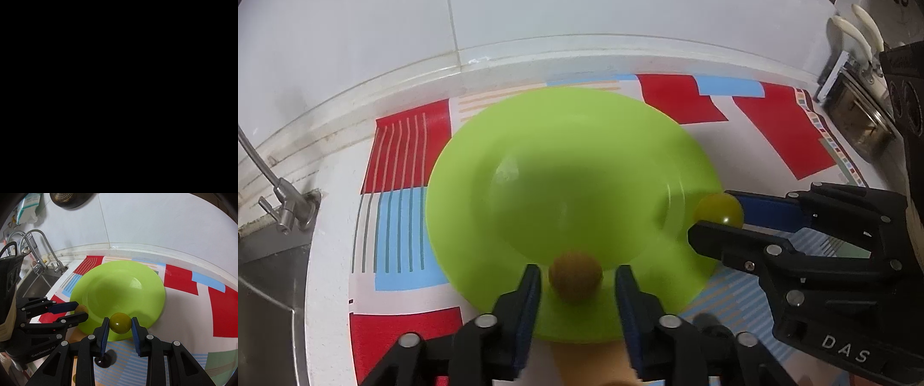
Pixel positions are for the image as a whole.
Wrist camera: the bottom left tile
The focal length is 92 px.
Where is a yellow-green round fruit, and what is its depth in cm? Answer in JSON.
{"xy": [120, 323], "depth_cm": 10.2}
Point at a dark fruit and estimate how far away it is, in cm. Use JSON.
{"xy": [104, 360], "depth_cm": 11.2}
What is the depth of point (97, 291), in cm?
21.6
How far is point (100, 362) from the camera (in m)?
0.109
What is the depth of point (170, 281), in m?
0.206
